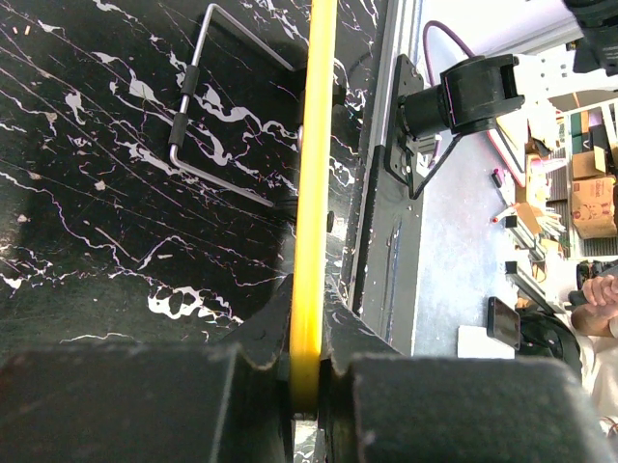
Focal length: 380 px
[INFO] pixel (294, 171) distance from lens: 0.383 m
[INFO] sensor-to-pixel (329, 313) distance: 0.105 m
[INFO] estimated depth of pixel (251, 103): 0.351 m
